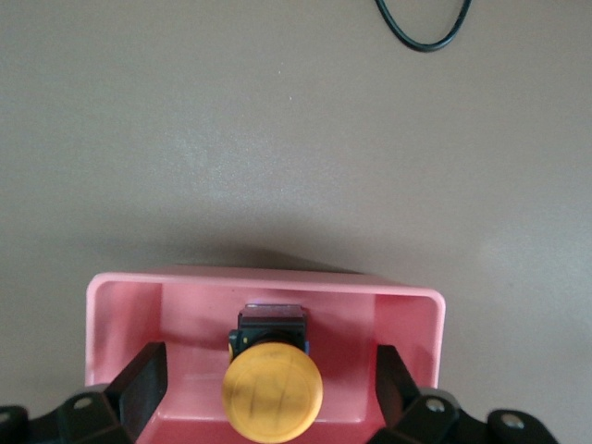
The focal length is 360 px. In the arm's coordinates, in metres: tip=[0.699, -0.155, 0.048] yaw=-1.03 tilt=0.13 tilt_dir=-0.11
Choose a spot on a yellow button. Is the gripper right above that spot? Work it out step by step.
Yellow button: at (272, 386)
Where the gripper would land: (274, 353)
Offset right in the picture ≈ -0.001 m
Offset up in the picture ≈ 0.000 m
Picture right, in the arm's axes = (cos(yaw), sin(yaw)) = (cos(-1.03), sin(-1.03)) = (0.515, -0.857)
Picture up, in the arm's axes = (-sin(yaw), cos(yaw)) = (0.857, 0.515)
Move = offset right * picture right + offset up * picture up = -0.001 * (0.515, -0.857) + 0.000 * (0.857, 0.515) = (-0.001, 0.001) m
New position = tip + move = (0.699, -0.155) + (-0.001, 0.001) = (0.698, -0.154) m
Distance to move = sqrt((-0.001)^2 + 0.001^2) = 0.001 m
Lined up (within 0.02 m)? 0.001 < 0.02, so yes
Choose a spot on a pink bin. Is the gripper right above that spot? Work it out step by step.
Pink bin: at (181, 305)
Where the gripper would land: (274, 353)
Offset right in the picture ≈ -0.052 m
Offset up in the picture ≈ 0.012 m
Picture right, in the arm's axes = (cos(yaw), sin(yaw)) = (cos(-1.03), sin(-1.03)) = (0.515, -0.857)
Picture up, in the arm's axes = (-sin(yaw), cos(yaw)) = (0.857, 0.515)
Move = offset right * picture right + offset up * picture up = -0.052 * (0.515, -0.857) + 0.012 * (0.857, 0.515) = (-0.016, 0.051) m
New position = tip + move = (0.699, -0.155) + (-0.016, 0.051) = (0.683, -0.104) m
Distance to move = sqrt((-0.016)^2 + 0.051^2) = 0.053 m
Lined up (within 0.02 m)? 0.053 >= 0.02, so no
